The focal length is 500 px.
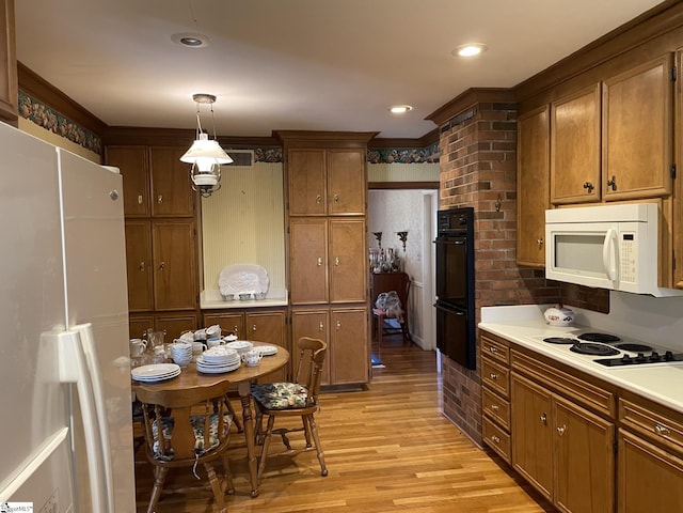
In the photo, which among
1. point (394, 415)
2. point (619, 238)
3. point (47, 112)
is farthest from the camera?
point (394, 415)

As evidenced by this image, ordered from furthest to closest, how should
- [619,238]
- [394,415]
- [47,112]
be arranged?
[394,415] > [47,112] > [619,238]

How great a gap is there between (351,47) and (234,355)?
1865 mm

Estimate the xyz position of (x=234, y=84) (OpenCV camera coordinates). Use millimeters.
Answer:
(-687, -1097, 3178)

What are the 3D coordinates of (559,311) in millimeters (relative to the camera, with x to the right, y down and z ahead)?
(1422, 358, 3232)

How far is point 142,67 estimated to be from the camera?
2.85 m

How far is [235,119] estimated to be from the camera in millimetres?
4160

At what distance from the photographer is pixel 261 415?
10.7 ft

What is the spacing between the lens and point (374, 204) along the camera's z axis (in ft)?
24.4

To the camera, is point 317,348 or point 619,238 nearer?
point 619,238

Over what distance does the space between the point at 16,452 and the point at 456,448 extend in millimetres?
3341

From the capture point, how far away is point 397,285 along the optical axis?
277 inches

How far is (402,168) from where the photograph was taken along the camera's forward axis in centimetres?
533

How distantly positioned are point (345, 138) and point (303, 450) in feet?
9.28

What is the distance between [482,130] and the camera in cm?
342

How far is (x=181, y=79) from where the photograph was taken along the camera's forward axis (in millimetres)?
3061

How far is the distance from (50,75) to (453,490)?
3485mm

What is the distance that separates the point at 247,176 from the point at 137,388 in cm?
286

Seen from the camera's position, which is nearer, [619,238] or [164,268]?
[619,238]

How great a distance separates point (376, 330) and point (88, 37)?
224 inches

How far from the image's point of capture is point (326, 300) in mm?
4801

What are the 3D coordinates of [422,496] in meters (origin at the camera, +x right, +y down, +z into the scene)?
(0.48, 1.43, 2.96)
